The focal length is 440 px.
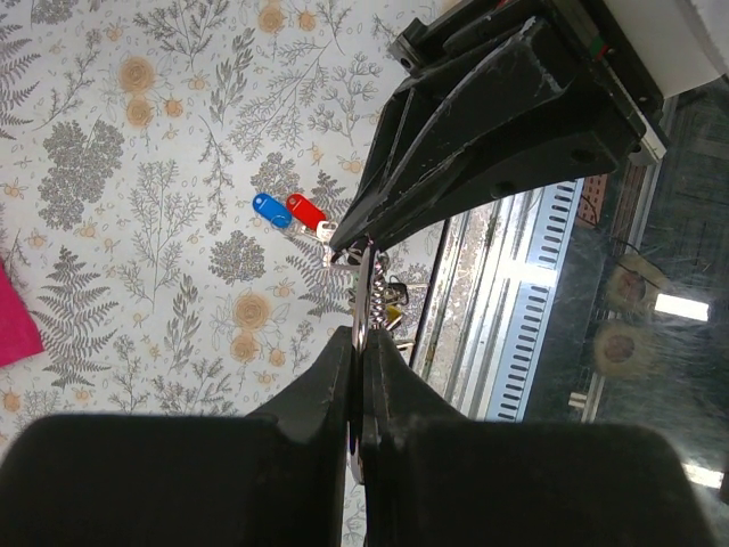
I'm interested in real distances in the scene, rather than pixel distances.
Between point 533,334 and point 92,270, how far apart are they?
19.36 inches

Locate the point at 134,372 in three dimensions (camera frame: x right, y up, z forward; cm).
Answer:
(-25.9, -10.3, 49.0)

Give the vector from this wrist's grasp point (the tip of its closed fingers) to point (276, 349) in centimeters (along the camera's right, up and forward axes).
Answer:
(-9.6, -5.8, 33.8)

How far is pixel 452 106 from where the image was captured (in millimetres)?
149

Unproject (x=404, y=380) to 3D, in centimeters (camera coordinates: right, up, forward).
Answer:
(0.8, -2.1, 9.5)

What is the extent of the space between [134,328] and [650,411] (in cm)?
57.9

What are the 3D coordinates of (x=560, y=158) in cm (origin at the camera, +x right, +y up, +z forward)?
(6.6, 4.1, 15.0)

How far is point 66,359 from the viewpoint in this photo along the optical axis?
49.0cm

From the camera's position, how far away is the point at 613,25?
12.8 centimetres

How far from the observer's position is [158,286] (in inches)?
19.19

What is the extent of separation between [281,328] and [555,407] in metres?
0.31

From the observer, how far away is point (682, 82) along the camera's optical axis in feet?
0.43

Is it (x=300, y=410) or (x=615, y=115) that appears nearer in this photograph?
(x=300, y=410)

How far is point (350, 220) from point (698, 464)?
52.1 cm

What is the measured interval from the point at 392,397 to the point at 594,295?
1.533ft

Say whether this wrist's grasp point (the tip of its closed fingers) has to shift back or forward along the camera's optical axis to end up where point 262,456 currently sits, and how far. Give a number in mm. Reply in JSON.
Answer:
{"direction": "back", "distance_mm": 116}

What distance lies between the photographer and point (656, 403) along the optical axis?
48.4 centimetres

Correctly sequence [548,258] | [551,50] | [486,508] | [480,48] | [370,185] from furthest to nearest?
[548,258], [370,185], [480,48], [551,50], [486,508]

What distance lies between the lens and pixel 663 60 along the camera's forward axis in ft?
0.42

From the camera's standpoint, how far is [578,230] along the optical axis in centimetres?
48.3

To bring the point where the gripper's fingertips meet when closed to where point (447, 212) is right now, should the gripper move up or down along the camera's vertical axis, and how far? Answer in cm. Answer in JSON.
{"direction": "up", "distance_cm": 4.6}

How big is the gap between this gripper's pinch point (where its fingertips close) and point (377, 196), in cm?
7.0

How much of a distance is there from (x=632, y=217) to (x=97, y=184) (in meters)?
0.59

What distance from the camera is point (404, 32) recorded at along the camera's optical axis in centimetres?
19.4

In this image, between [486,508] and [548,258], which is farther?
[548,258]

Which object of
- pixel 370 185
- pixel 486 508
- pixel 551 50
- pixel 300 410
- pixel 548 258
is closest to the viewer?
pixel 486 508

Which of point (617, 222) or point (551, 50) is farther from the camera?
point (617, 222)
